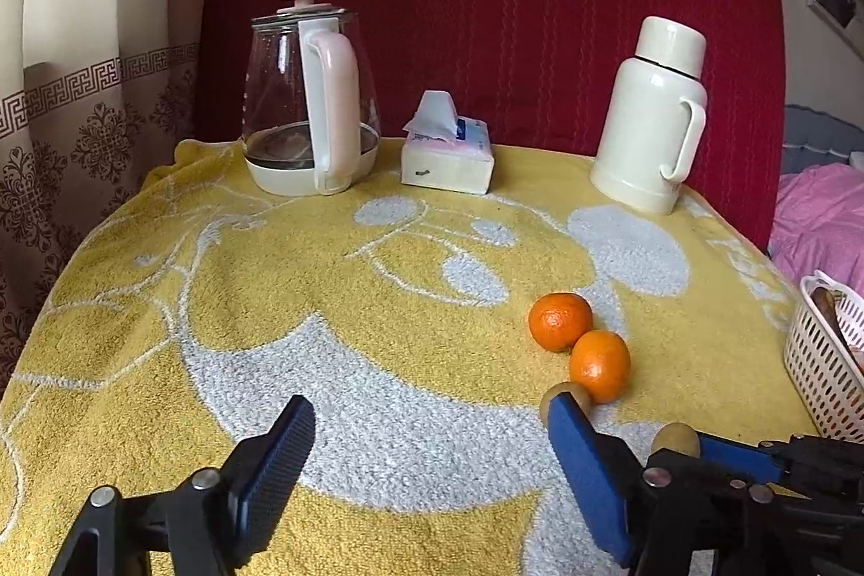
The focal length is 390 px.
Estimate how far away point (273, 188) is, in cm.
36.7
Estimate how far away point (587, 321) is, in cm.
22.0
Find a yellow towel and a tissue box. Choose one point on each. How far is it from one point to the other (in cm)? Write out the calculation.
Yellow towel: at (433, 564), depth: about 13.4 cm
Tissue box: at (461, 164), depth: about 38.0 cm
Difference in the image plane: about 24.6 cm
Depth difference = 38.0 - 13.4 = 24.6 cm
Distance = sqrt(difference in the image plane^2 + depth difference^2) = sqrt(24.6^2 + 24.6^2) = 34.8 cm
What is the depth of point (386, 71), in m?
0.801
